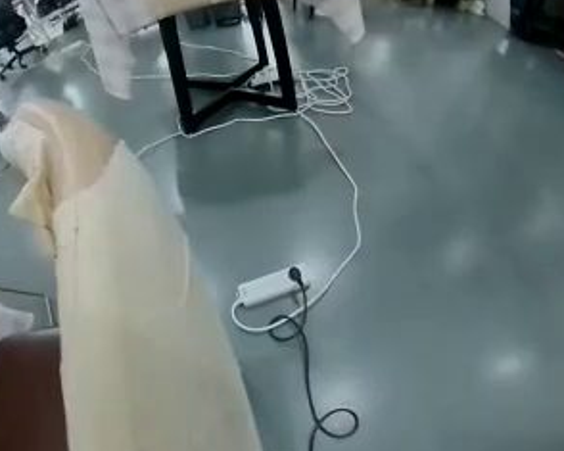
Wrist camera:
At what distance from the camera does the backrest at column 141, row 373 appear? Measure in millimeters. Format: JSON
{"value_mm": 54}
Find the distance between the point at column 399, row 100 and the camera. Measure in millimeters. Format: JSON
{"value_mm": 1352}
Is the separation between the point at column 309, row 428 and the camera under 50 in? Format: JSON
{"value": true}
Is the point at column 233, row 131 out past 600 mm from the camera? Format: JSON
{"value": true}
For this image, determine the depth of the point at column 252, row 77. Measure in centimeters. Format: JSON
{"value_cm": 141.5}
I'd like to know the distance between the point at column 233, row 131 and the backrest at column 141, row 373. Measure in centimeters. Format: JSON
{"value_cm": 123.3}
